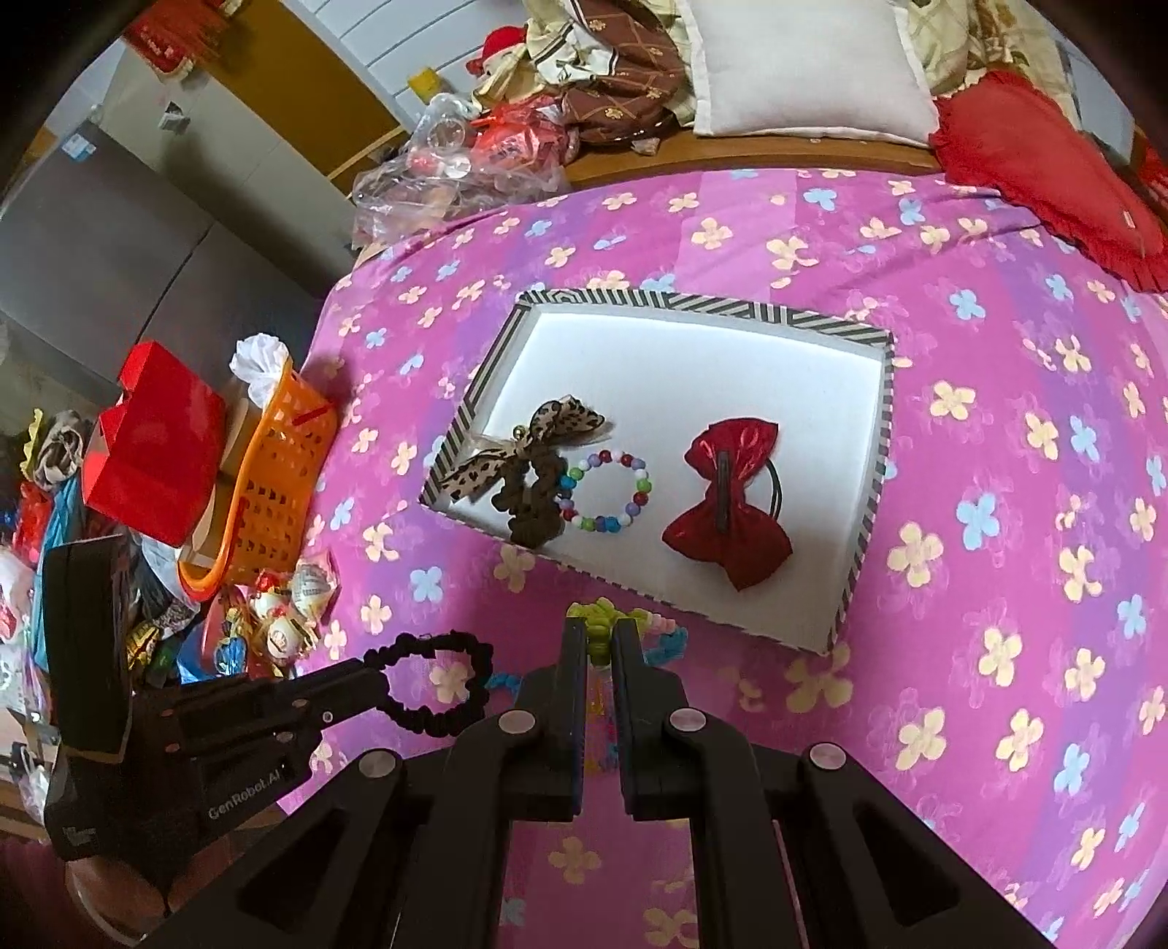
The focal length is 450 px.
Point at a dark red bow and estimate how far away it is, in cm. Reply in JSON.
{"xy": [728, 531], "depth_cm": 27.2}
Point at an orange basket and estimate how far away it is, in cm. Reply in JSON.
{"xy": [293, 436], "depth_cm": 45.8}
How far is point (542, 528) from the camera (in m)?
0.330
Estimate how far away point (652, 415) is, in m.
0.337
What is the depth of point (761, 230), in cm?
35.2
